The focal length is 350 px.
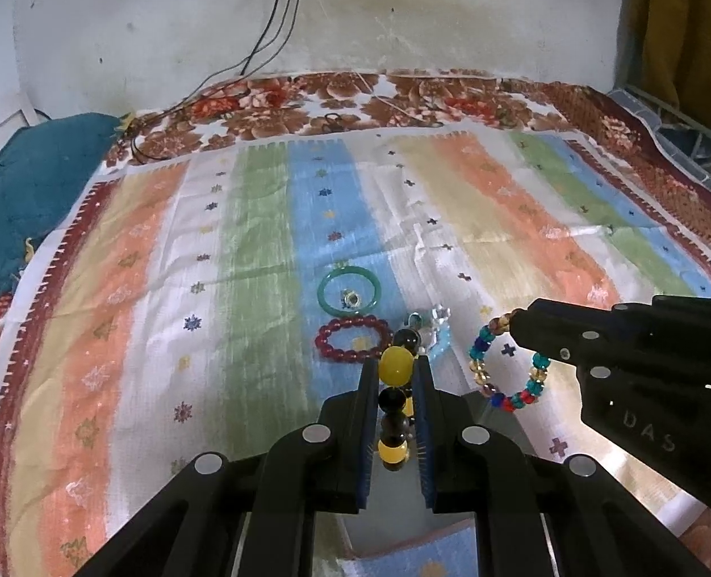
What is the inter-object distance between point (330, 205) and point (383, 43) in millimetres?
648

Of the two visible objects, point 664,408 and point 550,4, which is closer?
point 664,408

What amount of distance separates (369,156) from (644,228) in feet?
1.88

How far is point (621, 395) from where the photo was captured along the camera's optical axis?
0.07m

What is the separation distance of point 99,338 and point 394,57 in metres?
0.99

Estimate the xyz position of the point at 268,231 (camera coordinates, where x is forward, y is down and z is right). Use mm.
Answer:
(488, -82, -126)

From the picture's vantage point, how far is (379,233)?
476mm

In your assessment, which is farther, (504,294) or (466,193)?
(466,193)

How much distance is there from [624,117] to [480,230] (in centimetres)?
94.8

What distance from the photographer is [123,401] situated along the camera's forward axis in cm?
29.6

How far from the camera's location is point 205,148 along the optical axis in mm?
701

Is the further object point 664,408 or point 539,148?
point 539,148

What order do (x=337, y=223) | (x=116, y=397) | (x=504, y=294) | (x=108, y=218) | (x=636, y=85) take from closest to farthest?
(x=116, y=397), (x=504, y=294), (x=337, y=223), (x=108, y=218), (x=636, y=85)

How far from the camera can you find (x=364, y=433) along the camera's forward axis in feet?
0.27

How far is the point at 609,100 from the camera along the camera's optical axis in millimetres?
851

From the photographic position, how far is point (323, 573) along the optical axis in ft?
0.64

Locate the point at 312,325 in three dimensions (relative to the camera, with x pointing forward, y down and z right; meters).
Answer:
(0.377, 0.040, -0.047)

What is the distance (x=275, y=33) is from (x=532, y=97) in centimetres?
78.3

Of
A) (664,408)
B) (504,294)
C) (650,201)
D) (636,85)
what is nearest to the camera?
(664,408)

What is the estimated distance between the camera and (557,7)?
71.2cm

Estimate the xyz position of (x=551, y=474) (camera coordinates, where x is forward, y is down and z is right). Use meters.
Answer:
(0.063, 0.044, 0.044)

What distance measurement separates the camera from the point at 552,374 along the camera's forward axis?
1.013 feet

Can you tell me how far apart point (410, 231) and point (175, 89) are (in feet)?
2.80
